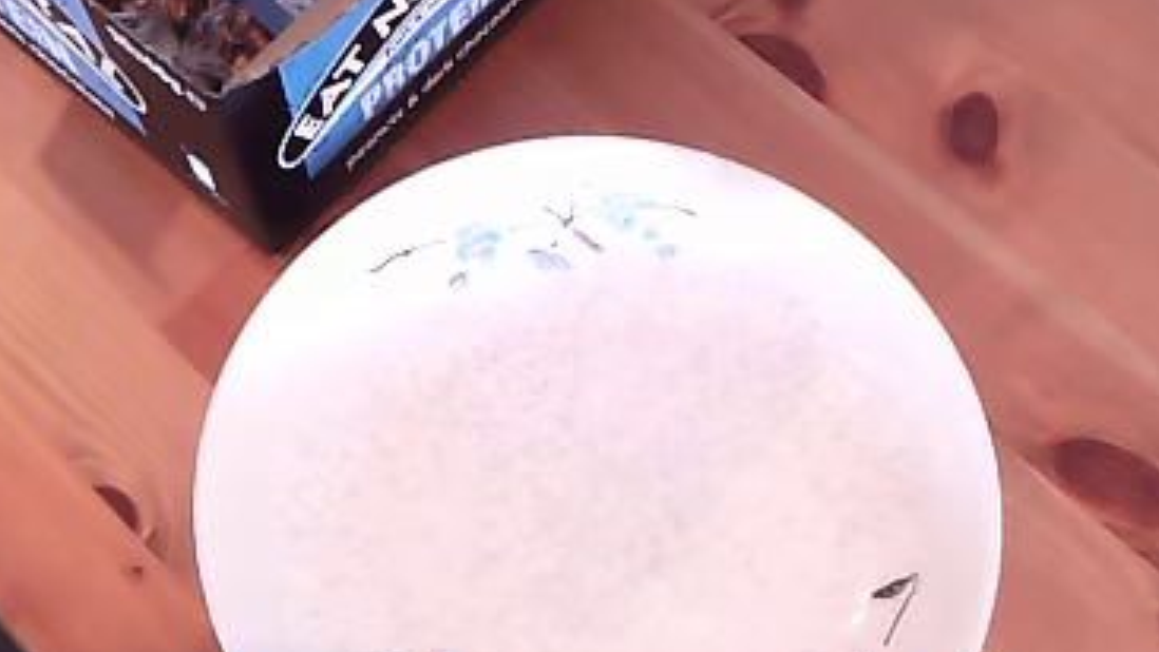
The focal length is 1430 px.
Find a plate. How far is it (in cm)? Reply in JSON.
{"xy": [590, 432], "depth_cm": 38.4}
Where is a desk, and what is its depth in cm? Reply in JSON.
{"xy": [1132, 49], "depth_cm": 42.4}
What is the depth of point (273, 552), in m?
0.367
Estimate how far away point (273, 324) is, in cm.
37.3
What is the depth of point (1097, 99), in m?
0.419
